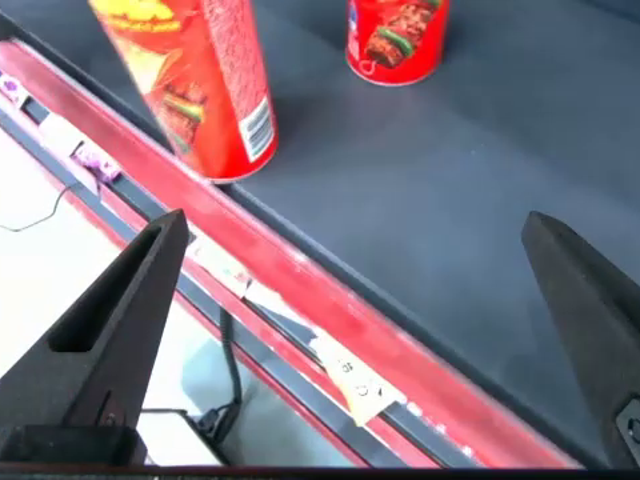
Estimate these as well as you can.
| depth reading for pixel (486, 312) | 21.7 centimetres. |
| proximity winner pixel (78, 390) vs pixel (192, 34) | Pixel (78, 390). |
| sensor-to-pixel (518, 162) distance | 26.1 centimetres. |
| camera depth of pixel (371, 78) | 29.5 centimetres. |
